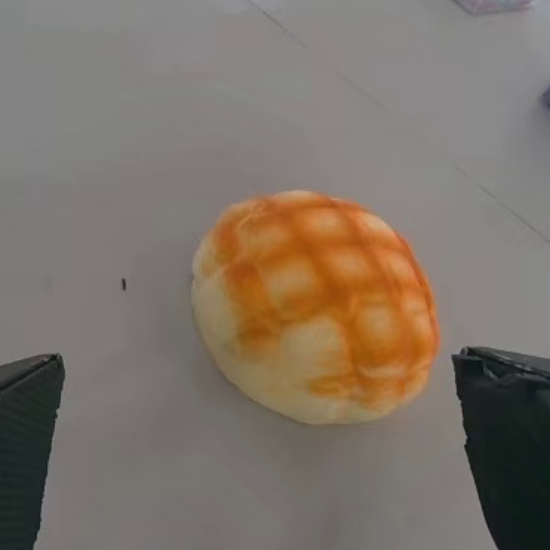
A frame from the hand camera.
A gripper closing on the orange snack needs an opening of about 3.3 inches.
The orange snack has a depth from the camera of 7.3 inches.
